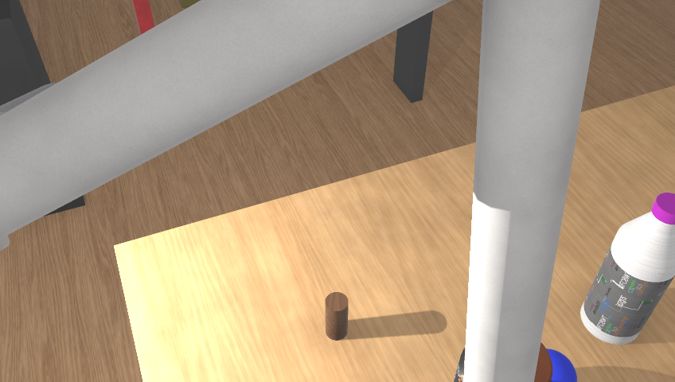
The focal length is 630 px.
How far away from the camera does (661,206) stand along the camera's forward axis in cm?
59.5

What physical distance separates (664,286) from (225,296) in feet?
1.568

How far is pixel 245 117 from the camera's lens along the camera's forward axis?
224.2cm

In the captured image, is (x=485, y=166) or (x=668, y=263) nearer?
(x=485, y=166)

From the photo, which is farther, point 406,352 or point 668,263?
point 406,352

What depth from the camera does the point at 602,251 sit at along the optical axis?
2.645ft

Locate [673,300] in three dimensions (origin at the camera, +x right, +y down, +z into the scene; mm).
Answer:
(399, 130, 753)

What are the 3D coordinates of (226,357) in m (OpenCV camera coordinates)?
(-0.122, 0.183, 0.696)

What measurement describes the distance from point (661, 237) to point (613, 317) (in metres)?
0.121

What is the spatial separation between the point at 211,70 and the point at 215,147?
1.958 m

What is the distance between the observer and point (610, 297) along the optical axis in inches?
26.35

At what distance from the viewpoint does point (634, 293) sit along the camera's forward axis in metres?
0.646

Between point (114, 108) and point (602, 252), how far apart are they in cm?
72.8

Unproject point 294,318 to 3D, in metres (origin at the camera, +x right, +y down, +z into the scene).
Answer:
(-0.050, 0.148, 0.732)

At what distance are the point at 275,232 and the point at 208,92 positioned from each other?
622mm

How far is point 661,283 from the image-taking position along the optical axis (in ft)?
2.071

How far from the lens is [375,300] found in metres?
0.751

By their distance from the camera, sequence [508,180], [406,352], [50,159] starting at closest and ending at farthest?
[50,159]
[508,180]
[406,352]

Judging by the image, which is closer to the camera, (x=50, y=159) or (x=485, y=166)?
(x=50, y=159)

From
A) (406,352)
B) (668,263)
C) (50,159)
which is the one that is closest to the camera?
(50,159)

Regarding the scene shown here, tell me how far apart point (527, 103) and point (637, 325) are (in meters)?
0.548

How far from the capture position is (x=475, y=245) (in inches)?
11.74

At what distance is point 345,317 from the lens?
0.688 metres
